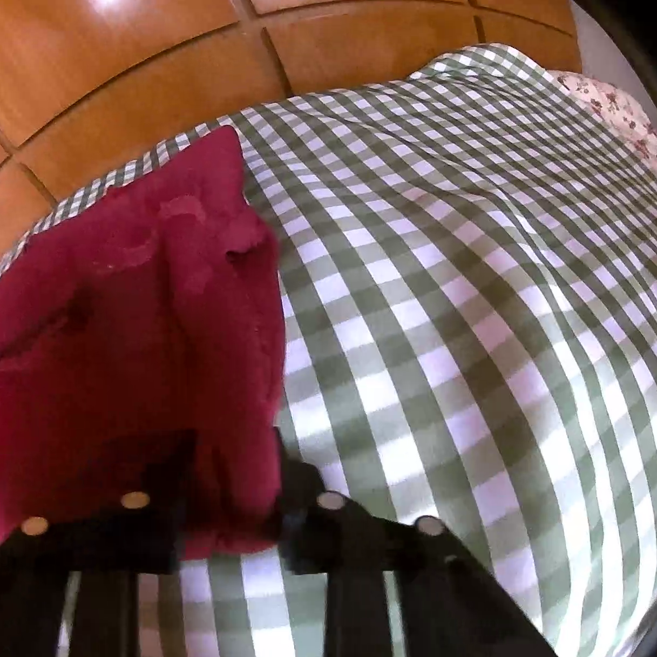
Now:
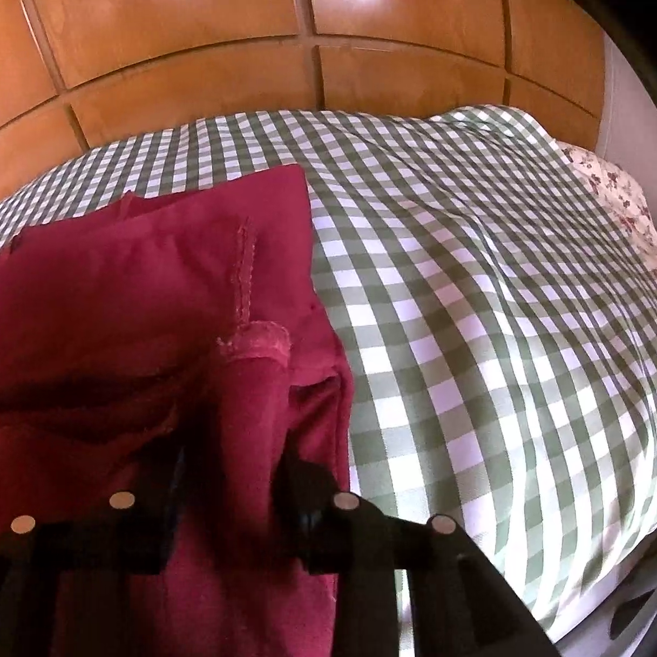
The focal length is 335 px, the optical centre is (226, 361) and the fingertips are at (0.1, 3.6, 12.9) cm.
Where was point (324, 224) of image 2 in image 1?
[313, 253]
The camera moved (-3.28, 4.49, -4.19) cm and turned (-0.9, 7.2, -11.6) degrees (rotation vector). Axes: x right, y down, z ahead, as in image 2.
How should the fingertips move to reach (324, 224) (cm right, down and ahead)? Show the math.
In image 1: (313, 253)
Lens distortion: too large to triangulate
Depth ≈ 22.1 cm
Right of the camera ≈ 7.1 cm
Down from the camera ≈ -10.0 cm
Offset = (right, down, depth) - fingertips = (7.1, -10.0, 22.1) - (0.1, 3.6, 12.9) = (7.0, -13.6, 9.2) cm
Between the fingers? no
